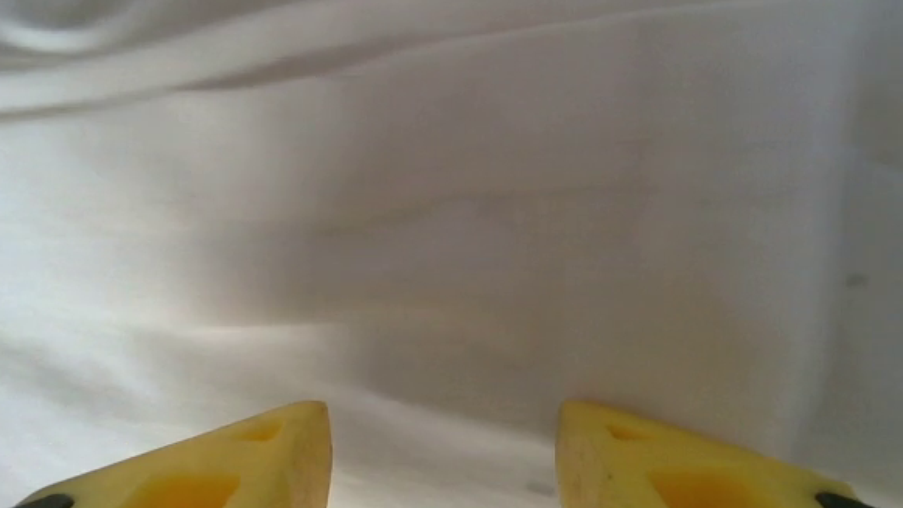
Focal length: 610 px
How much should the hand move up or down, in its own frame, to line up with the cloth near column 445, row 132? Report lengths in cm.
up 3.7 cm
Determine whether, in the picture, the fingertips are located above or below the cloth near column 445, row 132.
below
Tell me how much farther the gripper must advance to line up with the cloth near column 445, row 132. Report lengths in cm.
3.2 cm
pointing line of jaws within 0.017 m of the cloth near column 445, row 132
nope
